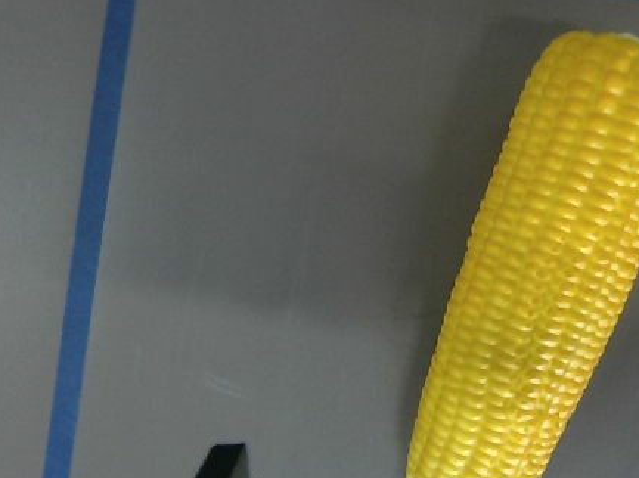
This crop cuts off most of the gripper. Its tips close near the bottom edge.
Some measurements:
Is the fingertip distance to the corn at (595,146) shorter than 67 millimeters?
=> nope
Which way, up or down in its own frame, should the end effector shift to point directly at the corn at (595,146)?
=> up
